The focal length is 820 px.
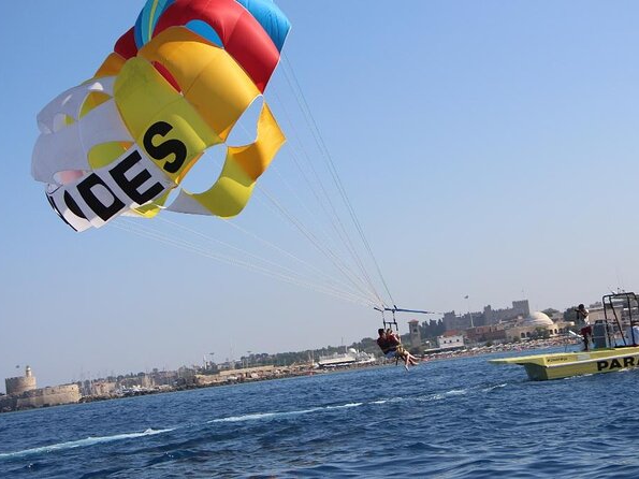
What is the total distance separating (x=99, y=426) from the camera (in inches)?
1413

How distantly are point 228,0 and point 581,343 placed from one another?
65.4ft

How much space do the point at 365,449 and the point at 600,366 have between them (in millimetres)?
13750

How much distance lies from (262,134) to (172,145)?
1.87m

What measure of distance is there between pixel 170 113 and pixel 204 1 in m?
2.09

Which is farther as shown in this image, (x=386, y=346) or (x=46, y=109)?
(x=386, y=346)

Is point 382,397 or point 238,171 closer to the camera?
point 238,171

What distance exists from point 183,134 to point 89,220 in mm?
2054

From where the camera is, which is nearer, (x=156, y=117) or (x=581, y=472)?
(x=581, y=472)

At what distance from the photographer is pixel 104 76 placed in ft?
45.3

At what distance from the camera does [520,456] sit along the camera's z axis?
11892 mm

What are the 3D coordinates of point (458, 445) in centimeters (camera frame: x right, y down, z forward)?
(232, 345, 1369)

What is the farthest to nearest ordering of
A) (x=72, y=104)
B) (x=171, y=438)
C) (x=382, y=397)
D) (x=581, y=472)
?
(x=382, y=397)
(x=171, y=438)
(x=72, y=104)
(x=581, y=472)

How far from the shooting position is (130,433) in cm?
2567

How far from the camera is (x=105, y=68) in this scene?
1411cm

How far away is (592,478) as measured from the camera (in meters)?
9.94

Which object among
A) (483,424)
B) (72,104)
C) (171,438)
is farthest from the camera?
(171,438)

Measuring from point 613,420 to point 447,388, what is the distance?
1520 cm

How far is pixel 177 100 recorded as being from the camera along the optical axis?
42.0 feet

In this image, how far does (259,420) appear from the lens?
23.8 m

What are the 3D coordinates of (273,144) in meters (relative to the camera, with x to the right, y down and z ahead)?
(-0.79, -1.63, 14.04)

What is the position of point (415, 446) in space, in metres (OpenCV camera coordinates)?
(1.65, 3.57, 14.08)

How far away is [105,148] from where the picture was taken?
1370 centimetres
